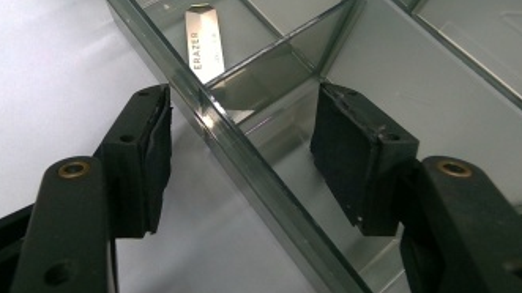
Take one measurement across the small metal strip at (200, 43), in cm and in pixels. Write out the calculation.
Physical size ≈ 1.1 cm
Edge pixels: (188, 45), (219, 41)
Size in the image = √((219 − 188)² + (45 − 41)²) = 31 px
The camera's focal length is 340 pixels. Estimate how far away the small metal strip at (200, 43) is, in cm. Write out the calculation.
Depth = focal length × physical size / size in the image = 340 × 1.1 / 31 = 12.1 cm
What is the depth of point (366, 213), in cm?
6.9
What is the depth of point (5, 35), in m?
0.13
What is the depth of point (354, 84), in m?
0.11
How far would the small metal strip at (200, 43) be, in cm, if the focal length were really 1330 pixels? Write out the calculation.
Depth = focal length × physical size / size in the image = 1330 × 1.1 / 31 = 47.2 cm
